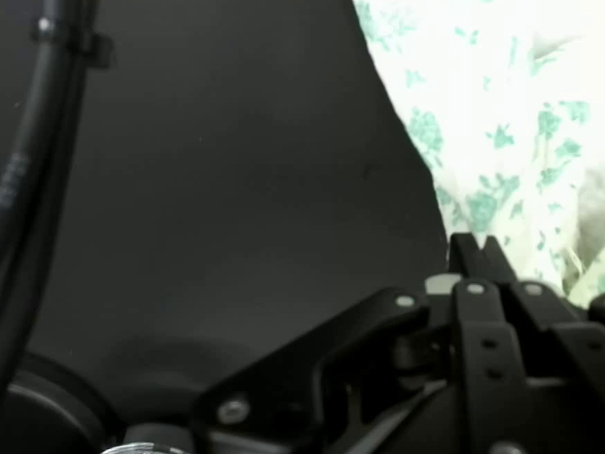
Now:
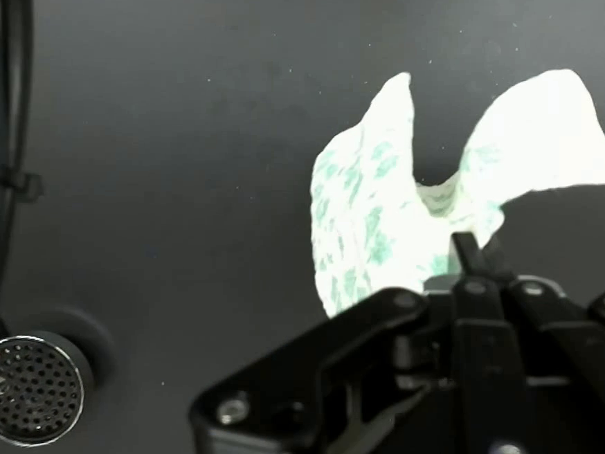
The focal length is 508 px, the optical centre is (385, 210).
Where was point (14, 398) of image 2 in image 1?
out of view
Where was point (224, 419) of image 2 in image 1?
on the gripper
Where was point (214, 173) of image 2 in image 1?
[411, 220]
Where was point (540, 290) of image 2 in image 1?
on the gripper
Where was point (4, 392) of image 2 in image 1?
out of view
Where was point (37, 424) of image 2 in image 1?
out of view
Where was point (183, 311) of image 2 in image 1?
hidden
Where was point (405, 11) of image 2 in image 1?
out of view
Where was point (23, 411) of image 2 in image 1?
out of view
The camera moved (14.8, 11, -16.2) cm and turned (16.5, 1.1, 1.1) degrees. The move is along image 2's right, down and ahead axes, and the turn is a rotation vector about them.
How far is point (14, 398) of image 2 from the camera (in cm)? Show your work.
Match in image 1: out of view, so can't triangulate
Estimated depth ~ 39.9 cm
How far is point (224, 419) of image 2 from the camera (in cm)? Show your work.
Match in image 1: it moves with the camera, so can't triangulate
Estimated depth ~ 8.3 cm
